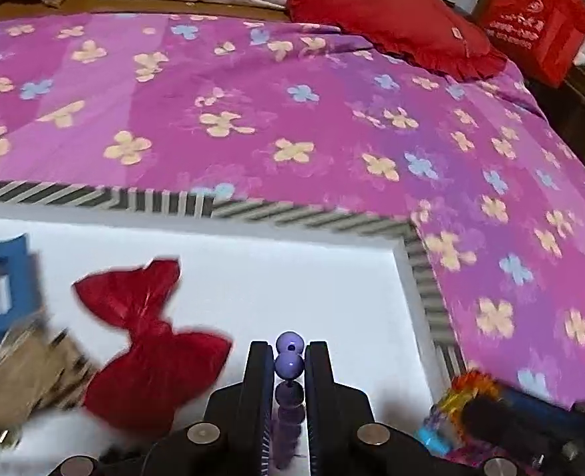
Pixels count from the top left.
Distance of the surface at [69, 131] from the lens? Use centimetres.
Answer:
~30 centimetres
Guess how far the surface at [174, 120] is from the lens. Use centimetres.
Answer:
~36 centimetres
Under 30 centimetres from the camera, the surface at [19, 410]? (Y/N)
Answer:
Y
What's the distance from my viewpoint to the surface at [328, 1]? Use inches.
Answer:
~26 inches
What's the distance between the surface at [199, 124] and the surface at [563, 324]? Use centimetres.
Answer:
~39 centimetres
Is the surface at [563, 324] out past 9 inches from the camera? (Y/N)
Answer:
Y
